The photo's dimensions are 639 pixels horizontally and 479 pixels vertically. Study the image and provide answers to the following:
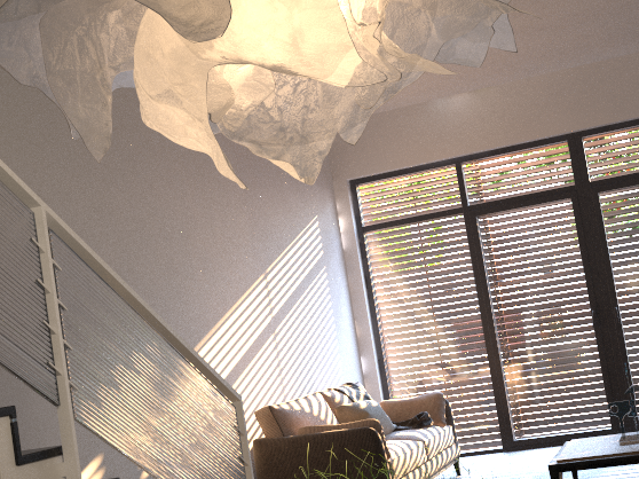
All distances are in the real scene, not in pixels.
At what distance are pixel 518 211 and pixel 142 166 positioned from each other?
4530 millimetres

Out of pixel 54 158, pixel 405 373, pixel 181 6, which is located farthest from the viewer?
pixel 405 373

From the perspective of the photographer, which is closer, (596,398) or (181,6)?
(181,6)

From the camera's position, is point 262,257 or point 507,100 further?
point 507,100

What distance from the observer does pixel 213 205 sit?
7.47 m

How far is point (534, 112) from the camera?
970 centimetres

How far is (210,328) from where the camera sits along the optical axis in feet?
23.1

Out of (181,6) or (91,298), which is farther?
(91,298)

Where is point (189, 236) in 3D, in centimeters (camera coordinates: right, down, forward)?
(-89, -2, 699)

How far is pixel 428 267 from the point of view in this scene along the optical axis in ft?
33.2

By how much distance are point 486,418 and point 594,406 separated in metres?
1.05

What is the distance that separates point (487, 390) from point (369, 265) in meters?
1.72

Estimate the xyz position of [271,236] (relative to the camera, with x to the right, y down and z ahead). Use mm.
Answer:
(-395, -22, 8460)

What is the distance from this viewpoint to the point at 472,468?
8921mm

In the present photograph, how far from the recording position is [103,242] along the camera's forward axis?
5916 mm

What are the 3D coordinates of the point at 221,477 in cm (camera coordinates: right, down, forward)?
(-45, 110, 466)

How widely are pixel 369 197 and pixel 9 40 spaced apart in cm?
891

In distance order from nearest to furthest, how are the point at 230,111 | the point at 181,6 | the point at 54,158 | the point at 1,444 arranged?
1. the point at 181,6
2. the point at 230,111
3. the point at 1,444
4. the point at 54,158

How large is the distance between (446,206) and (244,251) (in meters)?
2.95

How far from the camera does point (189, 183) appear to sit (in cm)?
715

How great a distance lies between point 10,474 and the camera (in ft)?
11.0

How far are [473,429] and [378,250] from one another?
6.63 ft

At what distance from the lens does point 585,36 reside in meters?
8.29
